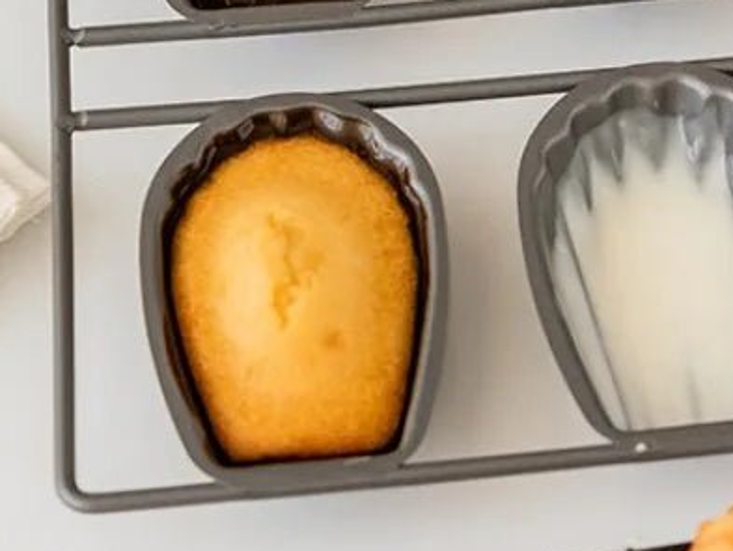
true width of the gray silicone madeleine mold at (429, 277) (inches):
2.3
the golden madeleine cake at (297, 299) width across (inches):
1.8
